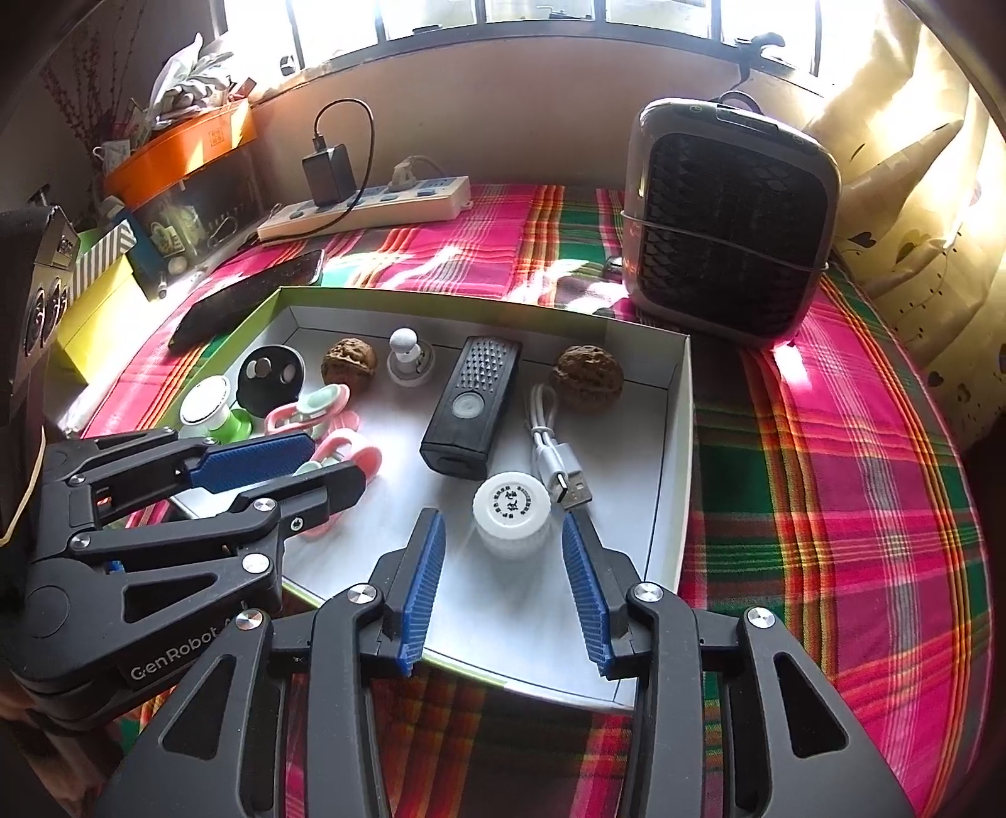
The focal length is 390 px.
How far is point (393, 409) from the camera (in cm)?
18.3
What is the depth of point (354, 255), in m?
0.303
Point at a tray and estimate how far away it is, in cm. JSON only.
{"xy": [504, 623], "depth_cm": 12.1}
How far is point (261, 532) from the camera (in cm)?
8.7
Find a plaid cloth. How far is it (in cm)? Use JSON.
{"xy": [825, 498], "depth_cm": 13.4}
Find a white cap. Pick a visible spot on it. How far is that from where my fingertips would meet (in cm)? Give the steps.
Where the fingertips would meet: pixel (503, 528), depth ~ 12.9 cm
White cap: pixel (511, 506), depth ~ 12.9 cm
Ahead = object depth - fingertip depth = 12.9 - 12.9 = 0.0 cm
Right of the fingertips ~ 0.3 cm
Down from the fingertips ~ -0.8 cm
Straight-line distance = sqrt(ahead**2 + right**2 + down**2) = sqrt(0.0**2 + 0.3**2 + (-0.8)**2) = 0.9 cm
